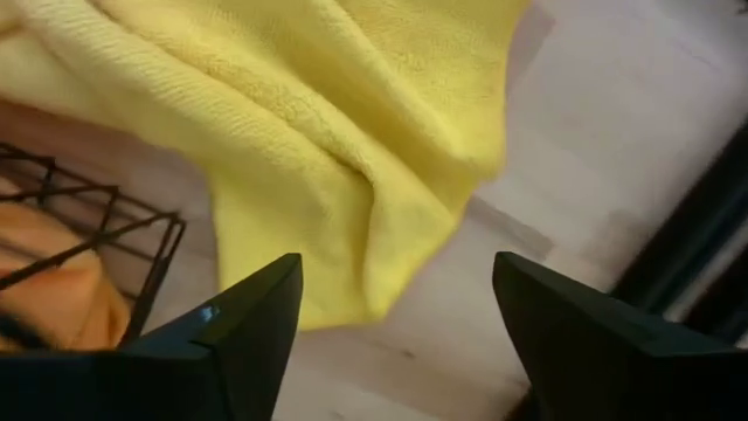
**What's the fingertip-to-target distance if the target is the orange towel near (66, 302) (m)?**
Roughly 0.151 m.

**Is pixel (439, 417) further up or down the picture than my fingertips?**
In the picture, pixel (439, 417) appears further down.

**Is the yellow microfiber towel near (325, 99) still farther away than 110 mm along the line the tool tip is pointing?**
nope

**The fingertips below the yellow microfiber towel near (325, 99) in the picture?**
Yep.

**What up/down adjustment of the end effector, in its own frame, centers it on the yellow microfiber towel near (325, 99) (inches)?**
Go 1.6 in up.

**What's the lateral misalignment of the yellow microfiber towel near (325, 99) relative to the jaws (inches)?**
Should be 1.2 in left.

